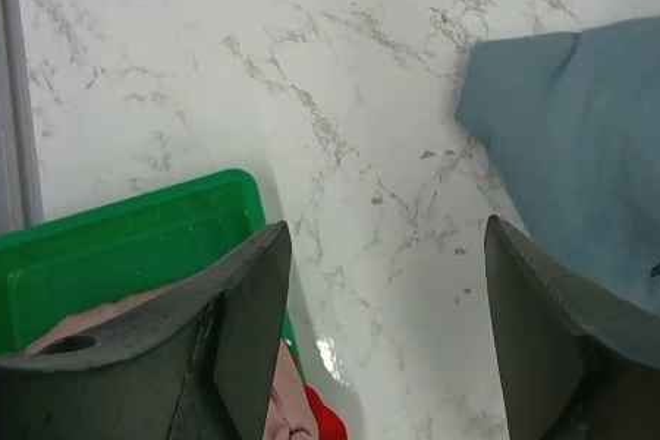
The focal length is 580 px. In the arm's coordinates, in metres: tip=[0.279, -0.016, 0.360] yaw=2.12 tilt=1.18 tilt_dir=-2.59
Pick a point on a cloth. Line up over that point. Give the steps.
Cloth: at (619, 126)
Where the gripper would land: (394, 309)
Offset right in the picture ≈ 0.210 m
Offset up in the picture ≈ 0.162 m
Picture right, in the arm's axes = (cos(yaw), sin(yaw)) = (cos(2.12), sin(2.12)) = (-0.522, 0.853)
Picture up, in the arm's axes = (-sin(yaw), cos(yaw)) = (-0.853, -0.522)
Move = offset right × picture right + offset up × picture up = 0.210 × (-0.522, 0.853) + 0.162 × (-0.853, -0.522) = (-0.248, 0.095) m
New position = tip + move = (0.279, -0.016) + (-0.248, 0.095) = (0.031, 0.079) m
Distance to move = √((-0.248)² + 0.095²) = 0.266 m
Lined up before moving (within 0.02 m)? 0.266 ≥ 0.02, so no
